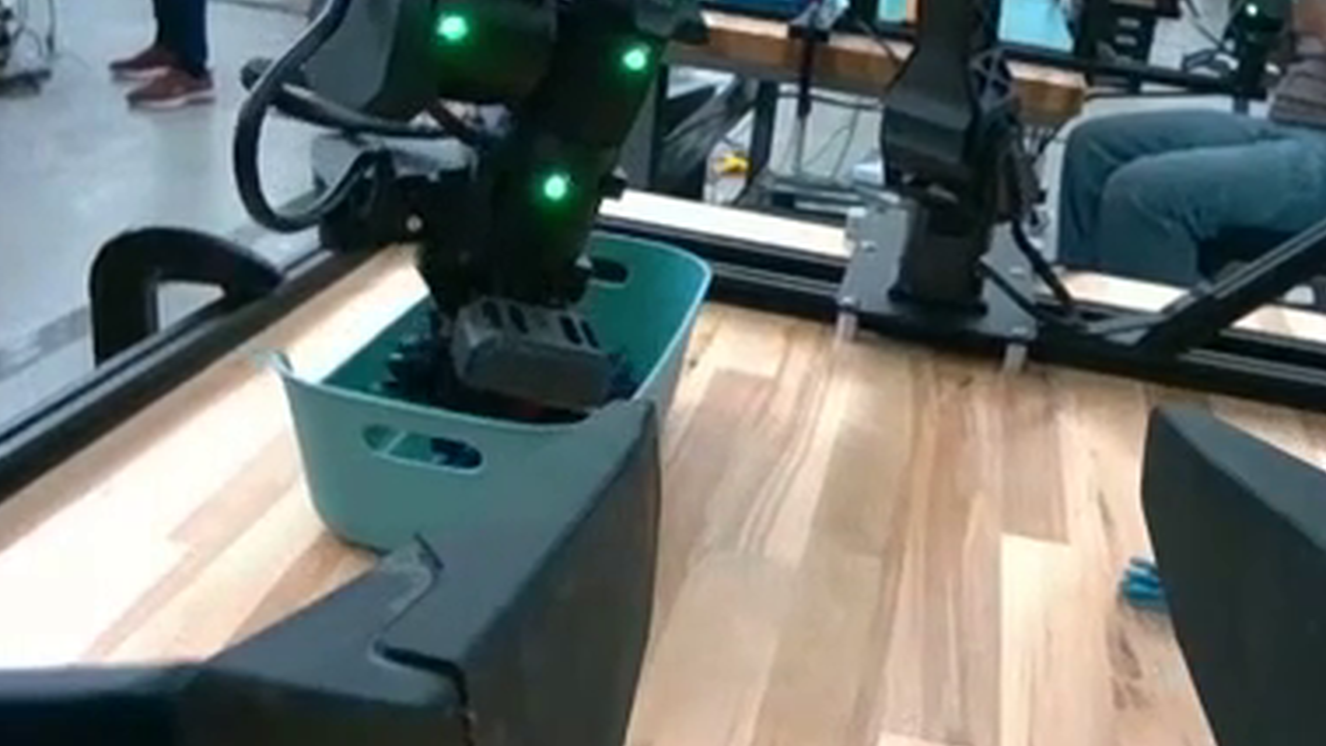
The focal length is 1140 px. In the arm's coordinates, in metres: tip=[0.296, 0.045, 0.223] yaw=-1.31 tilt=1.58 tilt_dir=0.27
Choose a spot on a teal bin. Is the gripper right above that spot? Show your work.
Teal bin: pixel (397, 488)
Spot straight below the gripper: below the image
Gap right in the image ≈ -0.155 m
Gap up in the image ≈ 0.284 m
Image right, in the arm's axes = (cos(yaw), sin(yaw)) = (cos(-1.31), sin(-1.31)) = (0.258, -0.966)
Image up, in the arm's axes = (-sin(yaw), cos(yaw)) = (0.966, 0.258)
Move = gap right × image right + gap up × image up = -0.155 × (0.258, -0.966) + 0.284 × (0.966, 0.258) = (0.234, 0.223) m
Target = tip + move = (0.296, 0.045) + (0.234, 0.223) = (0.530, 0.268) m
Length of the move = √(0.234² + 0.223²) = 0.323 m
Lined up (within 0.02 m)? 0.323 ≥ 0.02, so no
